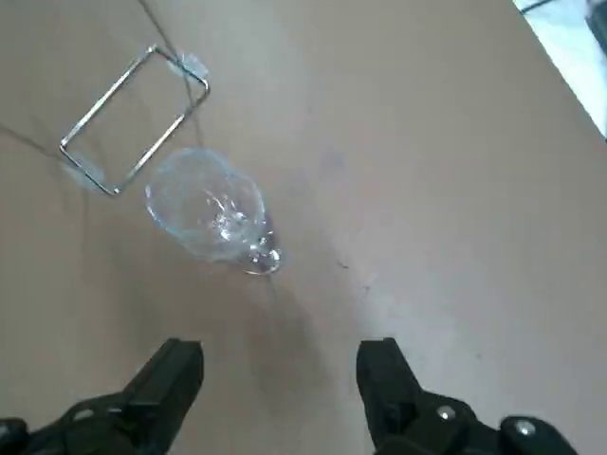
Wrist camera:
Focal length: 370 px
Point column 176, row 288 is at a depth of 442 millimeters.
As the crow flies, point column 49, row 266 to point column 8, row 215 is 101 millimeters.
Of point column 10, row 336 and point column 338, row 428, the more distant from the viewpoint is point column 10, row 336.
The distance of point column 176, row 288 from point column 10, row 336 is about 222 millimeters.
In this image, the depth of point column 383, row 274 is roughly 416 millimeters.
